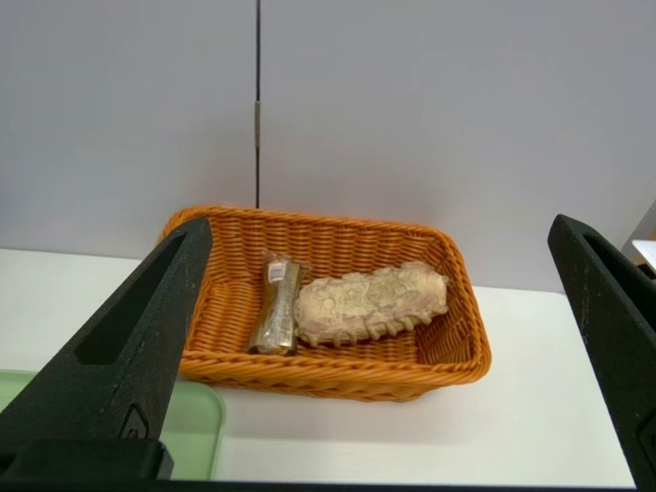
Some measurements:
pixel (331,72) distance from viewpoint: 0.383 metres
pixel (309,242) distance from viewpoint: 0.479 metres
viewer distance to pixel (389,373): 0.331 metres
closer to viewer pixel (590,167) vs pixel (191,359): pixel (191,359)
pixel (313,56) distance from lens: 0.375 metres
camera depth of pixel (303,359): 0.331 metres
